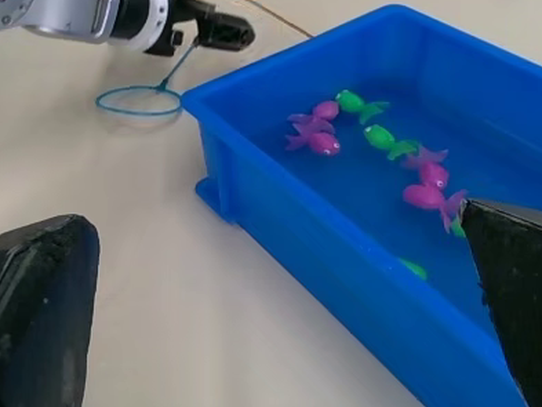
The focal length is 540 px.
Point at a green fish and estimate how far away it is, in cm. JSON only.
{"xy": [352, 102], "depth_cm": 38.5}
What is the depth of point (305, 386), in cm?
26.7
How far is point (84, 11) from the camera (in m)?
0.336
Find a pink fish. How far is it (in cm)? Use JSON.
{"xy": [422, 196], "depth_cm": 32.3}
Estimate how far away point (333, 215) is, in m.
0.253
